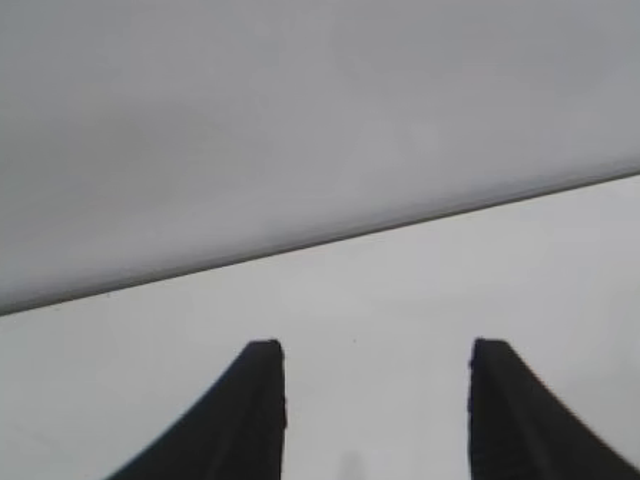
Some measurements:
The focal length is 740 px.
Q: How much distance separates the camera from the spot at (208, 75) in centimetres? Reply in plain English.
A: Approximately 24.0 centimeters.
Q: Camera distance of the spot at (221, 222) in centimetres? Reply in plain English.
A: Around 30.7 centimeters.
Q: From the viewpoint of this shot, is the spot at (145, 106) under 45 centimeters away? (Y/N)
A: Y.
